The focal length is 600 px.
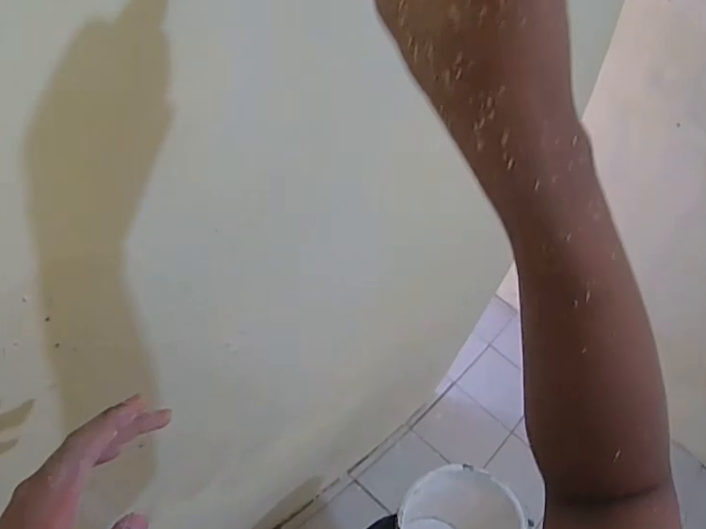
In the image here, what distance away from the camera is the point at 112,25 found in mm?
274

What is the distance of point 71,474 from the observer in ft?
0.893

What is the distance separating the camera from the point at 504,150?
8.53 inches

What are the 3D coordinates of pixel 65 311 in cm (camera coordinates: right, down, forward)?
(-19.9, 3.7, 38.3)

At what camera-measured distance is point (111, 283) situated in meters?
0.404

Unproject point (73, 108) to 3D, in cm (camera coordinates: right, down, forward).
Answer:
(-14.9, -8.5, 28.7)

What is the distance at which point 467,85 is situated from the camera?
207 millimetres

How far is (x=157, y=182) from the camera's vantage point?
38.4 cm

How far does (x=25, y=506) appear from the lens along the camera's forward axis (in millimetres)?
267

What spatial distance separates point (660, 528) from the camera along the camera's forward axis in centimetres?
29.1

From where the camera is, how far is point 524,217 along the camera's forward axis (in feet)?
0.757
